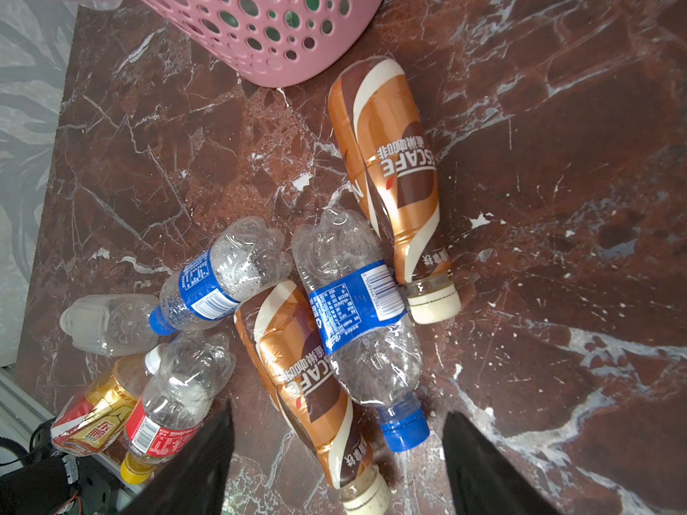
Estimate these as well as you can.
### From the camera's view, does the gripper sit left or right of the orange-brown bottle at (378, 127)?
Left.

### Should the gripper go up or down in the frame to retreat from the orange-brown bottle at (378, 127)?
Down.

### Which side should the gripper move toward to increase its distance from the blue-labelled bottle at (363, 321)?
Left.

